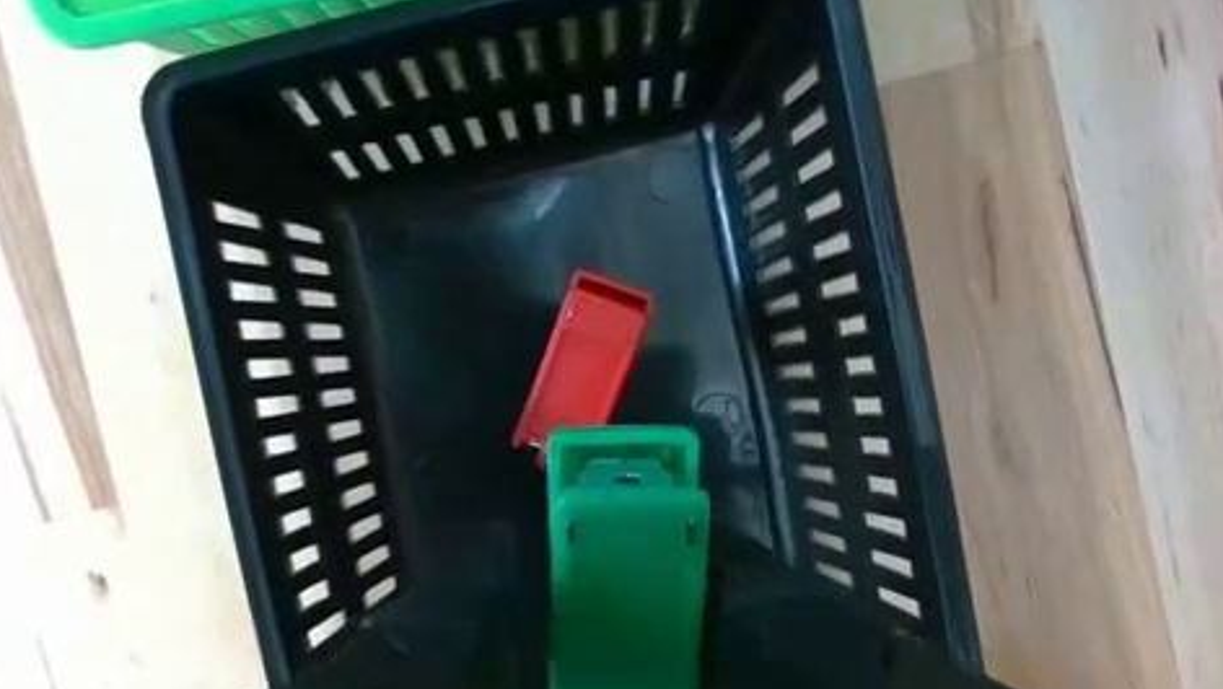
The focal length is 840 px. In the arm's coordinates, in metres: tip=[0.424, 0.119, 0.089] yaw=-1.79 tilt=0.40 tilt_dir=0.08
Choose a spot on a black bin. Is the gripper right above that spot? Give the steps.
Black bin: at (602, 115)
Spot straight below the gripper: (607, 575)
Gap right in the image ≈ -0.002 m
Gap up in the image ≈ 0.084 m
Image right, in the arm's axes = (cos(yaw), sin(yaw)) = (cos(-1.79), sin(-1.79)) = (-0.217, -0.976)
Image up, in the arm's axes = (-sin(yaw), cos(yaw)) = (0.976, -0.217)
Move = gap right × image right + gap up × image up = -0.002 × (-0.217, -0.976) + 0.084 × (0.976, -0.217) = (0.082, -0.016) m
Target = tip + move = (0.424, 0.119) + (0.082, -0.016) = (0.506, 0.103) m
Length of the move = √(0.082² + (-0.016)²) = 0.084 m
Lined up (within 0.02 m)? 0.084 ≥ 0.02, so no
